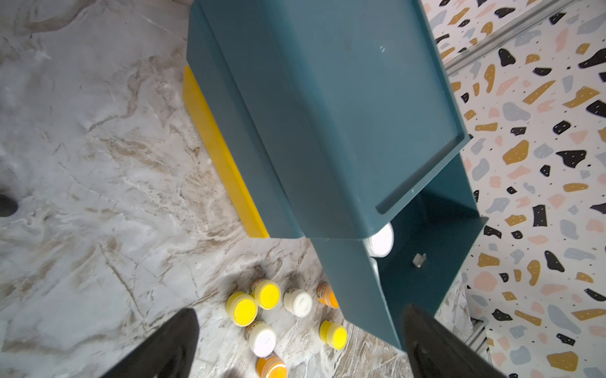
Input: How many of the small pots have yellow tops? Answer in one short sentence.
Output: Three of the small pots have yellow tops.
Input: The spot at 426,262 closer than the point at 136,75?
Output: yes
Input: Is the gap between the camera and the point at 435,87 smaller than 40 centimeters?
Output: yes
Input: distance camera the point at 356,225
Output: approx. 12.7 centimeters
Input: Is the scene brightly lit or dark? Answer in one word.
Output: Bright
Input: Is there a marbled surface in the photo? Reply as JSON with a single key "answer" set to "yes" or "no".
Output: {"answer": "yes"}
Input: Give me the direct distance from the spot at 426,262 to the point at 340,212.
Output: approx. 13.7 centimeters
